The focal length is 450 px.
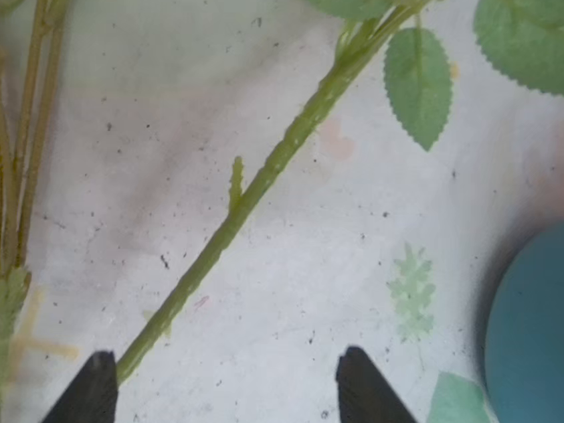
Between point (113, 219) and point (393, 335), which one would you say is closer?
point (113, 219)

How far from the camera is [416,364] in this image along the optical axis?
0.652 feet

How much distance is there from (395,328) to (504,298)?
0.148ft

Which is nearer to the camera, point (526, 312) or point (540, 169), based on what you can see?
point (526, 312)

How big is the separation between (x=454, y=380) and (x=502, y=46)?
13.6cm

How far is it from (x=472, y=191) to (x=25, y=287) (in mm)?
169

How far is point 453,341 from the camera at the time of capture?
0.672 ft

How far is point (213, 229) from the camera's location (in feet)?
0.504

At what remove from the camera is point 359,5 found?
4.80 inches

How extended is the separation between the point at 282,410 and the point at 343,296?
1.70 inches

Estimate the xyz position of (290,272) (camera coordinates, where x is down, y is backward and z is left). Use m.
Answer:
(0.018, -0.168, -0.002)

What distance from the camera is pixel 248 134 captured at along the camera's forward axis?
153 millimetres

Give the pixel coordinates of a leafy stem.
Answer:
[229, 221]

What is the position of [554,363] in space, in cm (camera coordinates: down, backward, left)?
(4.6, -18.0, -9.2)

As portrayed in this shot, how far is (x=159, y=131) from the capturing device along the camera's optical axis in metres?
0.140

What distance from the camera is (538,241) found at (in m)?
0.200

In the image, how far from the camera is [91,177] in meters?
0.134

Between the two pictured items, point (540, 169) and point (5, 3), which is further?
point (540, 169)
